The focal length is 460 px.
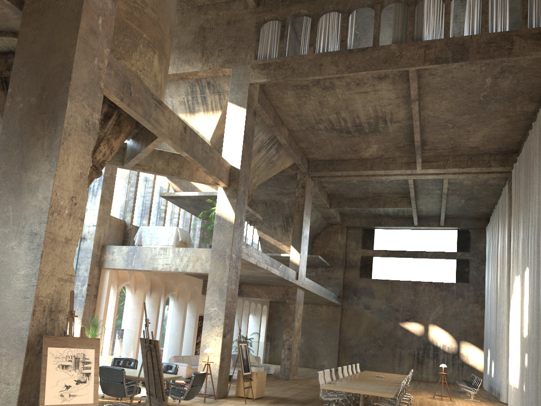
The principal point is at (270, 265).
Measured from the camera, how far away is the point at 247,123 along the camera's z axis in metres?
13.2

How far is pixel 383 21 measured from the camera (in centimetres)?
1726

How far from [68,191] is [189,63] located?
9462 millimetres

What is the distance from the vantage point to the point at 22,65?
6440 millimetres

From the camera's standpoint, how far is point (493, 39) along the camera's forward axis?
11221 millimetres

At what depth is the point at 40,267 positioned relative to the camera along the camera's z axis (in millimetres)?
5740

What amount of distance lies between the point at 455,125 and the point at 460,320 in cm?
1351

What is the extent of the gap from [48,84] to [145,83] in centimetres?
324

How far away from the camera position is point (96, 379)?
5.80 metres

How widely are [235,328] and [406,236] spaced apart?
37.1m

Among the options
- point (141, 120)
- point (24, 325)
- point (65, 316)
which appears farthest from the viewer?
point (141, 120)

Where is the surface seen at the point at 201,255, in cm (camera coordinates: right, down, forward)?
(-197, -31, 1327)

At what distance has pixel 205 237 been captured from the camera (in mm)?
21098

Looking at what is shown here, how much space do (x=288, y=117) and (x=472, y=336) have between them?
16.7 m

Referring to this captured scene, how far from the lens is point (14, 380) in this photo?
5570 millimetres

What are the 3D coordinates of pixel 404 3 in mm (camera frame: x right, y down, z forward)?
(3600, -7035, 12481)

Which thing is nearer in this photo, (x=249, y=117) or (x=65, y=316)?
(x=65, y=316)

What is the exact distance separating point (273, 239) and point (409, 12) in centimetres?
1589

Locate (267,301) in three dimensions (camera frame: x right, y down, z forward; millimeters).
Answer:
(-207, 2159, 28041)

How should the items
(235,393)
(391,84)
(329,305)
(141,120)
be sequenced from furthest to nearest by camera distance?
(329,305)
(391,84)
(235,393)
(141,120)

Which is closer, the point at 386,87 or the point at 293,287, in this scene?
the point at 386,87

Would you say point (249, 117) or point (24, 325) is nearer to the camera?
point (24, 325)

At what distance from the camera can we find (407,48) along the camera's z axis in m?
11.9
